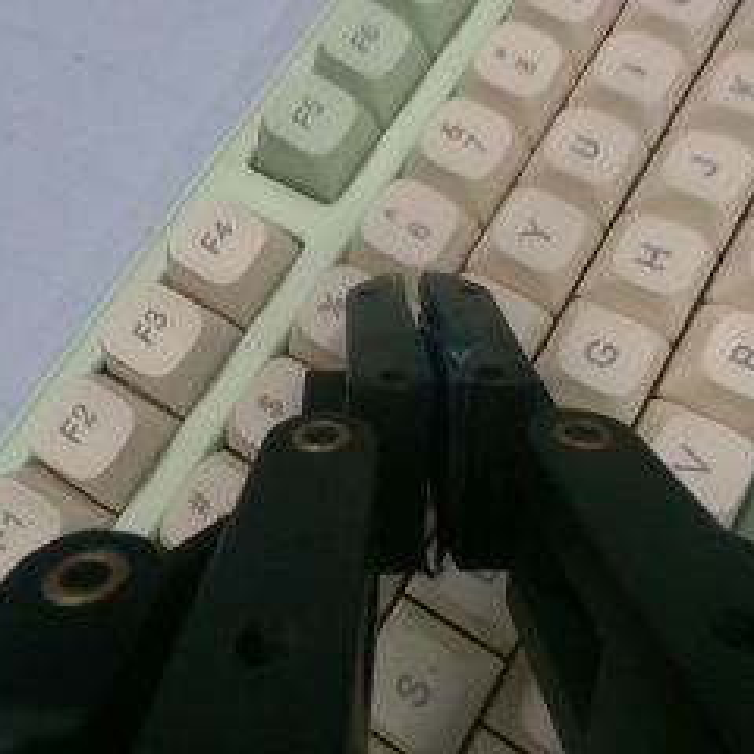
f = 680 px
the key seen at (102,431), width
Tell me briefly.

Just about 0.8 inches.

Calculate the distance from the key seen at (102,431) to the keyboard seen at (727,180). Answer in a sentence.

They're about 4.3 inches apart.

